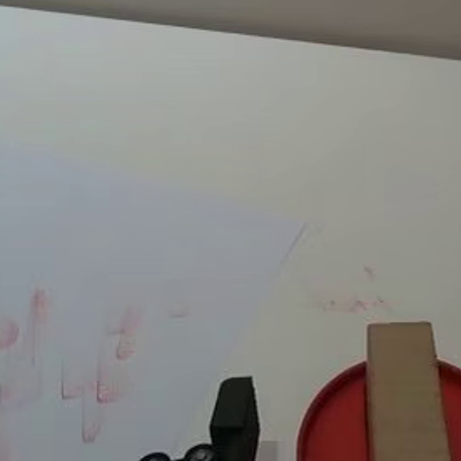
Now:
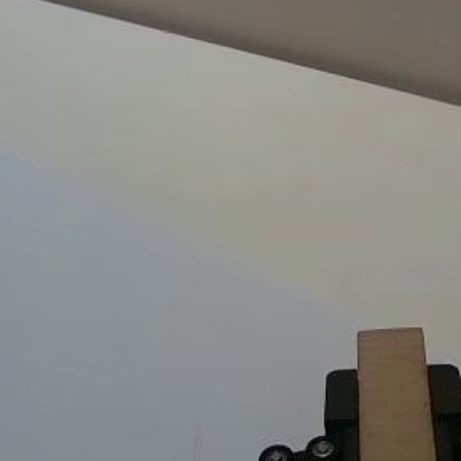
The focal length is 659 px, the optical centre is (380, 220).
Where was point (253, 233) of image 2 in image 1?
[19, 123]
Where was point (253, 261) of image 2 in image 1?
[18, 141]
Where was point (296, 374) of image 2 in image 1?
[54, 209]
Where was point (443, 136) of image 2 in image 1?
[185, 45]
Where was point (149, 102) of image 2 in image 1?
out of view
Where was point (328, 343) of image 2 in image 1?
[79, 186]
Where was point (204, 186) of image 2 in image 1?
out of view
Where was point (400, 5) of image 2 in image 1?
out of view
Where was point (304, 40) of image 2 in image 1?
out of view
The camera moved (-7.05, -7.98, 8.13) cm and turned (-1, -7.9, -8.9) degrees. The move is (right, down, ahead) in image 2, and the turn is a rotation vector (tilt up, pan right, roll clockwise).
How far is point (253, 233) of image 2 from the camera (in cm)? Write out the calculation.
Same point in image 1: (19, 123)
Lens distortion: small
Corrected for the turn = (19, 123) rotated by (1, 7.9, 8.9) degrees = (147, 73)
Shift in y = 73 - 233 = -160 px
Pixels from centre = 73 - 220 = -147 px
Depth = (focal length * move down - pixels from centre * move ahead) / shift = (659 * (-7.98) - (-147) * 8.13) / (-160) = (-5258.82 - (-1195.11)) / (-160) = -4063.71 / (-160) = 25.4 cm
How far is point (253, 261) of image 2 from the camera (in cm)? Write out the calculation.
Same point in image 1: (18, 141)
Lens distortion: small
Corrected for the turn = (18, 141) rotated by (1, 7.9, 8.9) degrees = (144, 89)
Shift in y = 89 - 261 = -172 px
Pixels from centre = 89 - 220 = -131 px
Depth = (focal length * move down - pixels from centre * move ahead) / shift = (659 * (-7.98) - (-131) * 8.13) / (-172) = (-5258.82 - (-1065.03)) / (-172) = -4193.79 / (-172) = 24.4 cm
